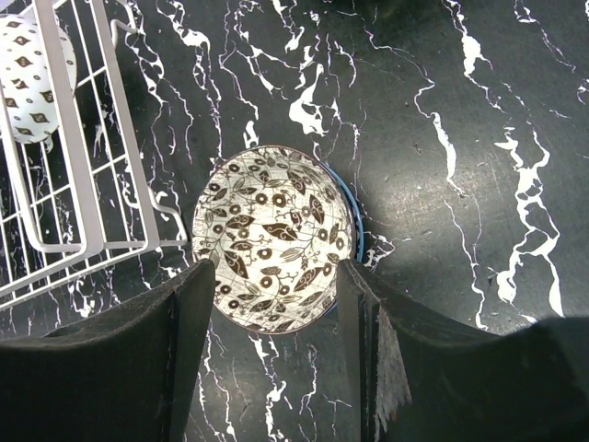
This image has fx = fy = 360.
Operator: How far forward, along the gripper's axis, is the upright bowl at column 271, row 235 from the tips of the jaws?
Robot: About 8.6 cm.
